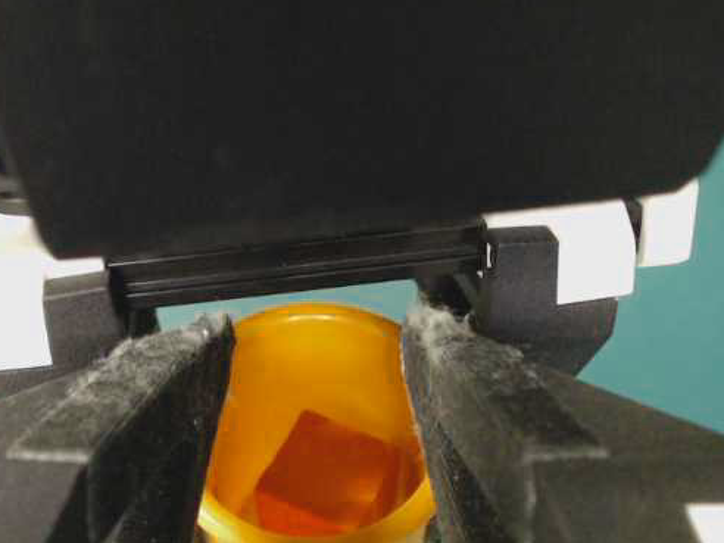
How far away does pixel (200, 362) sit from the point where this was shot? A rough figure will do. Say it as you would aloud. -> Six inches.
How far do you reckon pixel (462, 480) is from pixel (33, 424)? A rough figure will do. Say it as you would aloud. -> Two inches.
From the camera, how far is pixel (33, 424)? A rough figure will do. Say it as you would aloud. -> Four inches.
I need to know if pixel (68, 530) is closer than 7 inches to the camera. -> Yes.
